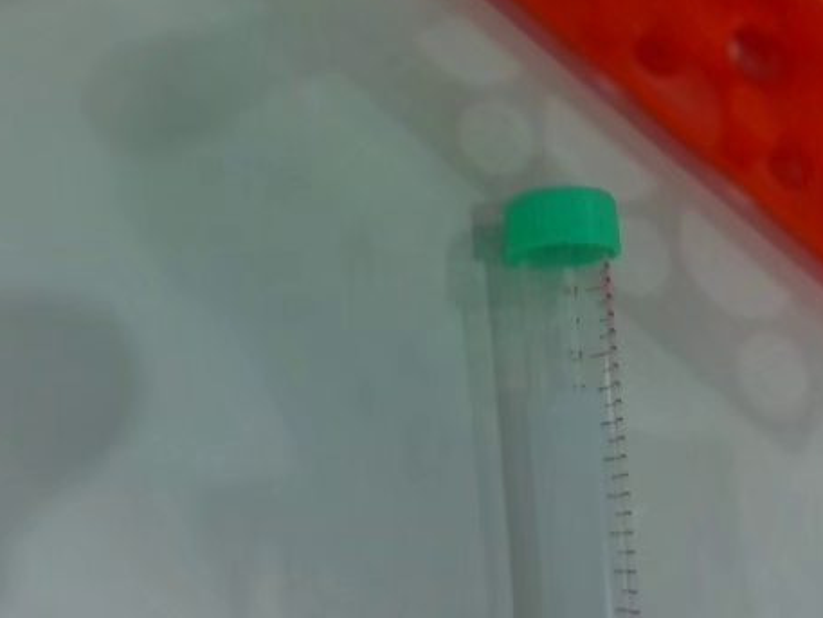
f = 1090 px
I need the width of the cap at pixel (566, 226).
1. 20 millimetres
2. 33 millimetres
1. 20 millimetres
